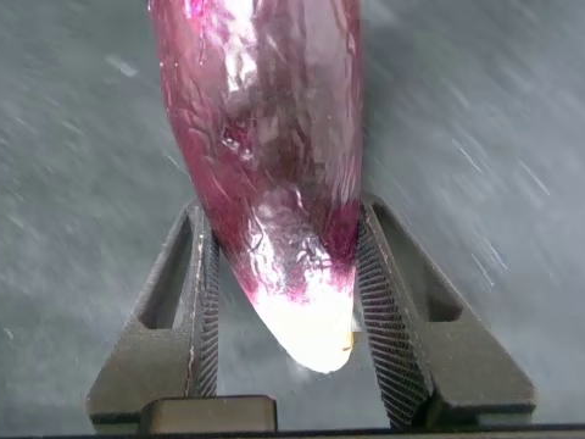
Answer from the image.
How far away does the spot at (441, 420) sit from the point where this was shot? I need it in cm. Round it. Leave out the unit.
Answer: 7
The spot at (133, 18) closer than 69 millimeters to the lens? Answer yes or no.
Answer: no
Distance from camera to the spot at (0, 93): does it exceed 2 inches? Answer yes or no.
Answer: yes
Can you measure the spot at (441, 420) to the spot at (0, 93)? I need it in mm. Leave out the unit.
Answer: 152
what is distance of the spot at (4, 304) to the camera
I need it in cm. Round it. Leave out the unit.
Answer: 16
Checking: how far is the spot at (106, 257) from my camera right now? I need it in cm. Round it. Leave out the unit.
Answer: 16
